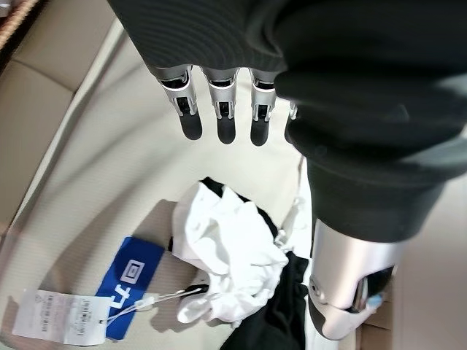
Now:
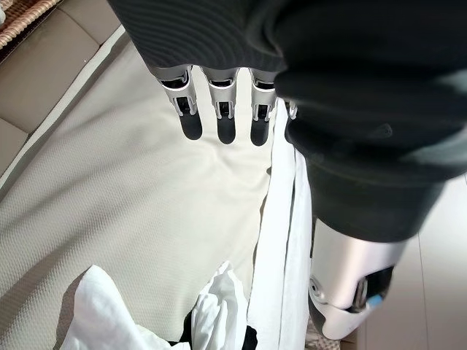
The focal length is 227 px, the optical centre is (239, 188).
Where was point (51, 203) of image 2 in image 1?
[107, 157]
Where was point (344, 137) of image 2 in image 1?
on the gripper
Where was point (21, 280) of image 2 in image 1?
[91, 228]
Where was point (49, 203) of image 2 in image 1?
[106, 156]
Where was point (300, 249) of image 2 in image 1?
hidden
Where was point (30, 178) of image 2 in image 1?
[83, 134]
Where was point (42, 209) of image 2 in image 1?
[100, 163]
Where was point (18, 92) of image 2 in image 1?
[58, 49]
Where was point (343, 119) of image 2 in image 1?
on the gripper
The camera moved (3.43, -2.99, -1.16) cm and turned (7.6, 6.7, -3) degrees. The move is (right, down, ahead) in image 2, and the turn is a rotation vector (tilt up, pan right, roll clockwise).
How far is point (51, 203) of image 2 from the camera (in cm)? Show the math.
Match in image 1: (107, 157)
Lens distortion: small
Without the rotation = (107, 157) rotated by (-7.6, -6.7, 3) degrees = (72, 178)
Shift in y = 178 - 203 = -25 px
Pixels from centre = 178 - 188 = -10 px
Depth = (focal length · move down - pixels from centre · move ahead) / shift = (227 · (-2.99) - (-10) · (-1.16)) / (-25) = (-678.73 - 11.6) / (-25) = -690.33 / (-25) = 27.6 cm
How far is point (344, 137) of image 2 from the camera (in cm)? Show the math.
Match in image 1: it moves with the camera, so can't triangulate
Depth ≈ 5.3 cm
